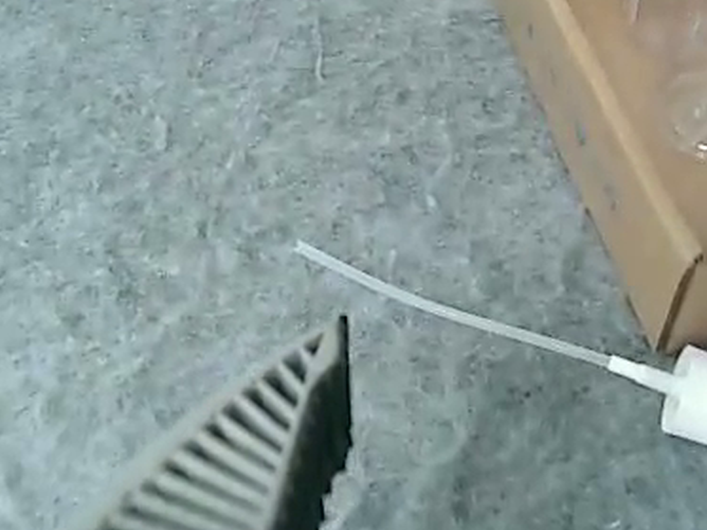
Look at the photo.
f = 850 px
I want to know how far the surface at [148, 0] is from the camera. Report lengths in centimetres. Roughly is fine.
35 cm
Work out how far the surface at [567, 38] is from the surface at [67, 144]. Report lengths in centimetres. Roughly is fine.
18 cm
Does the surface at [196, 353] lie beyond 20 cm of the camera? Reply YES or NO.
YES
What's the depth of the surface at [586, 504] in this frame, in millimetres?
222 mm
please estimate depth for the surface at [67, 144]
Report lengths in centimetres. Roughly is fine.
31 cm
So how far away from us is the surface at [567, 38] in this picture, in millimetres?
232 mm
